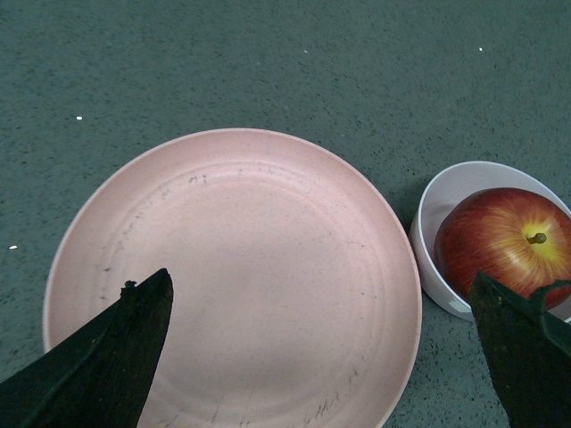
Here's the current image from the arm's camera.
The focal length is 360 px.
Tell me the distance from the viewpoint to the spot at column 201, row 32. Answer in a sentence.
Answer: In this image, the depth of the spot at column 201, row 32 is roughly 0.351 m.
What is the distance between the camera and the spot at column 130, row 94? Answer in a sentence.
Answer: Along the camera's viewing axis, the spot at column 130, row 94 is 0.306 m out.
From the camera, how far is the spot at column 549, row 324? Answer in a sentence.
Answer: The spot at column 549, row 324 lies at roughly 0.078 m from the camera.
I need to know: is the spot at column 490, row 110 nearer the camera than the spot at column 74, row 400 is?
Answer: No.
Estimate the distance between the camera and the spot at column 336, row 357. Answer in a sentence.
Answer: The camera is separated from the spot at column 336, row 357 by 0.223 m.
